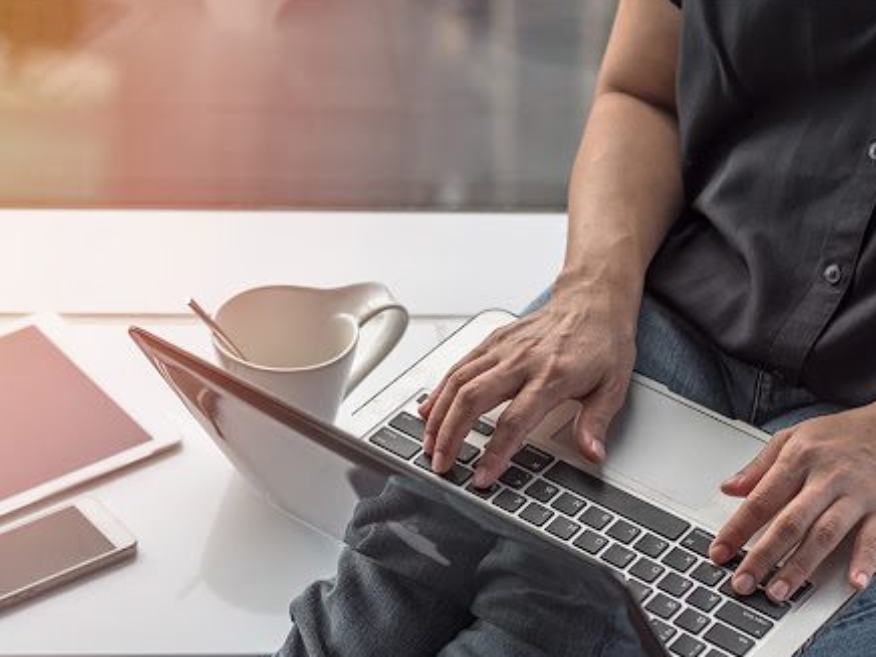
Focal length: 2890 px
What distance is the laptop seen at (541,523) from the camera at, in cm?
about 153.9 cm
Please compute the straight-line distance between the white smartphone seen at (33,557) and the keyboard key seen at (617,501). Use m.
about 0.385 m
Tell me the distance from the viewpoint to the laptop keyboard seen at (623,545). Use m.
about 1.524 m
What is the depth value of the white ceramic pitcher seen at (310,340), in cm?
about 177.7 cm
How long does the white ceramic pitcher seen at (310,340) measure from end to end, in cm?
about 11.6 cm
